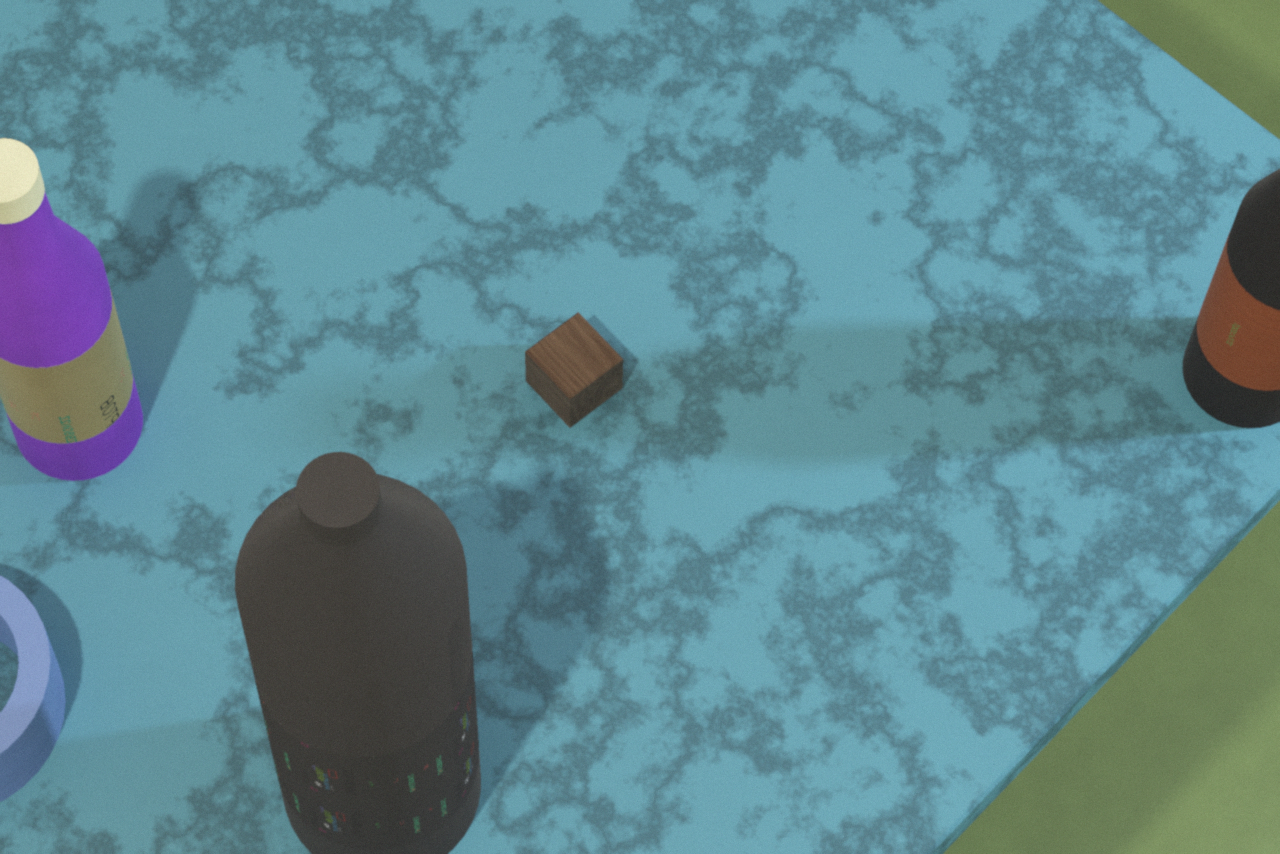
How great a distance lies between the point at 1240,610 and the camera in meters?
2.309

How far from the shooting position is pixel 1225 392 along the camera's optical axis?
1.495 m

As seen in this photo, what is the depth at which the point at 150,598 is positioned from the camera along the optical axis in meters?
1.468

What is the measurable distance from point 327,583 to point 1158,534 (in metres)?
0.476

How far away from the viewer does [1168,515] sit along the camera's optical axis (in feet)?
4.911

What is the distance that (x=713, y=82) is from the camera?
159.5cm

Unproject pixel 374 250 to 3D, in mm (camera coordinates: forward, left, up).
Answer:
(1549, 128, 85)

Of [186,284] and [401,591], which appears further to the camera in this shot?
[186,284]

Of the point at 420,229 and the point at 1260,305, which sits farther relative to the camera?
the point at 420,229

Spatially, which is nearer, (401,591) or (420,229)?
(401,591)

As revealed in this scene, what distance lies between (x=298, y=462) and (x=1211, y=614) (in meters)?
0.994

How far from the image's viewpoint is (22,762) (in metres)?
1.408

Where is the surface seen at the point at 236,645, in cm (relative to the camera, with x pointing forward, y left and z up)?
(145.9, 18.3, -9.9)

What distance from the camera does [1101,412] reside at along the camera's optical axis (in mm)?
1519

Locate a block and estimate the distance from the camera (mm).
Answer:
(574, 369), 1487 mm

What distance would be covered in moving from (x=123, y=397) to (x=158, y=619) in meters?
0.102

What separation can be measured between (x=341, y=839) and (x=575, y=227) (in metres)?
0.344

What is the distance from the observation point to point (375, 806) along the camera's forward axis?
132.6 cm
